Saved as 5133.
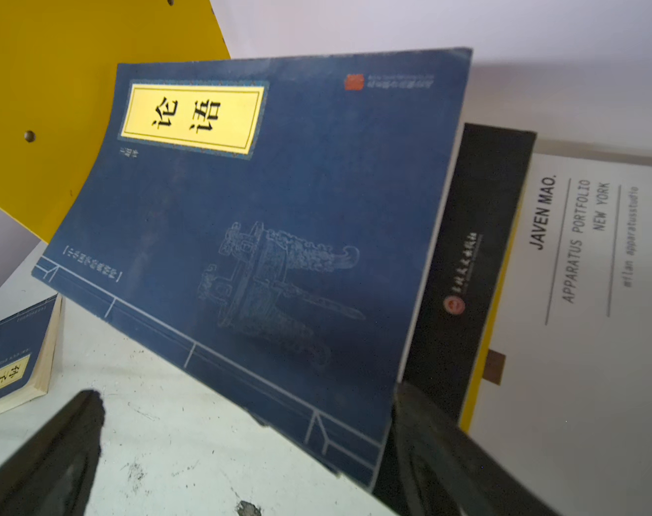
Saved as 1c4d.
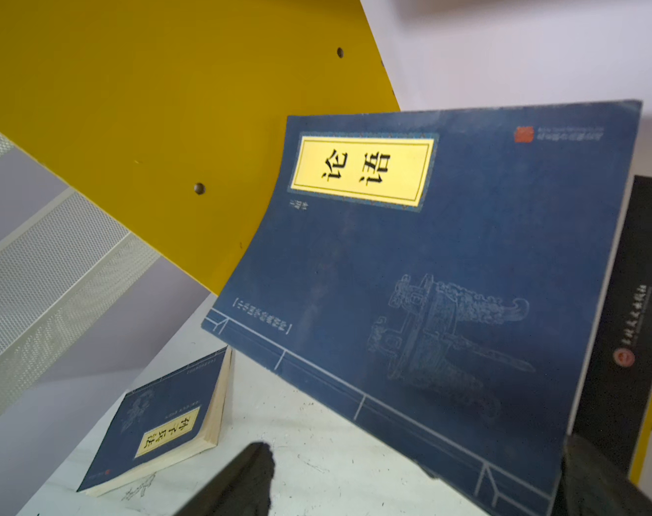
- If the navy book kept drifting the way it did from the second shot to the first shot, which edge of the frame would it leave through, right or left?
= left
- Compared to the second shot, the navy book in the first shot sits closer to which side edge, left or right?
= left
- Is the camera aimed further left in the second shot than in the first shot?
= yes
